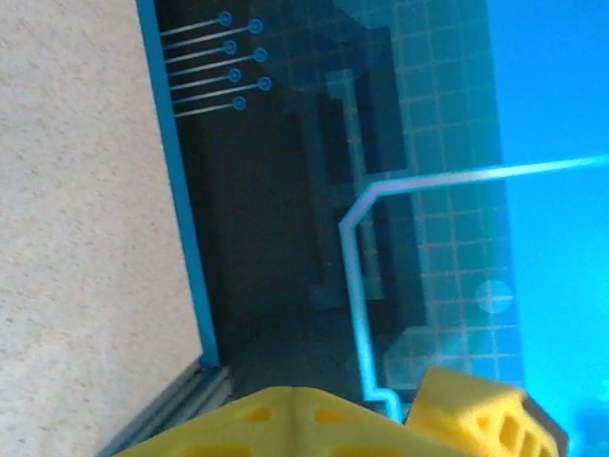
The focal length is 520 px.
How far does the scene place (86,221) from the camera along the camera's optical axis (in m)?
0.491

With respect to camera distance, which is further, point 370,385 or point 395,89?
point 370,385

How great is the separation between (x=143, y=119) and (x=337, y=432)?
0.595 m

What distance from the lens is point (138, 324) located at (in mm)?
554

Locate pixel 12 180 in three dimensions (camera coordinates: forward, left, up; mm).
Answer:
(409, 239, 39)

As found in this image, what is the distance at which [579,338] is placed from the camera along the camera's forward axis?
2.074 ft

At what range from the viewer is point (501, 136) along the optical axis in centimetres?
61.4

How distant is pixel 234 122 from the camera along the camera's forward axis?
0.689 m

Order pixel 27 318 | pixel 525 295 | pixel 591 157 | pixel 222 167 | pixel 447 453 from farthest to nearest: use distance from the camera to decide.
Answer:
pixel 222 167 → pixel 525 295 → pixel 591 157 → pixel 27 318 → pixel 447 453

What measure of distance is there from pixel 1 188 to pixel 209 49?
369 mm

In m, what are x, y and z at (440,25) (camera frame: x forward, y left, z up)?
(0.609, -0.160, 0.239)

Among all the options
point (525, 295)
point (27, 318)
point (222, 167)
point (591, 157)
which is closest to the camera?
point (27, 318)

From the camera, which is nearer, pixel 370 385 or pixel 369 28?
pixel 369 28

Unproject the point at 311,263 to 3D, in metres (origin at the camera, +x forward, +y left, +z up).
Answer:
(0.697, -0.008, -0.047)

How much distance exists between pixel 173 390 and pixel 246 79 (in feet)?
1.321

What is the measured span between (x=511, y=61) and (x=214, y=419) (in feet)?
2.036

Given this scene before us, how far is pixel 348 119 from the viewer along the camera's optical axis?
65.2 centimetres

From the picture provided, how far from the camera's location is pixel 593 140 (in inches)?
23.30

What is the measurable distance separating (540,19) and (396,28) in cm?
15.9

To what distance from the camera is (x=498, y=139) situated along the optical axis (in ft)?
2.019

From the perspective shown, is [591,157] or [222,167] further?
[222,167]

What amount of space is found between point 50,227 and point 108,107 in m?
0.167

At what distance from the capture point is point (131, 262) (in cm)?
55.6
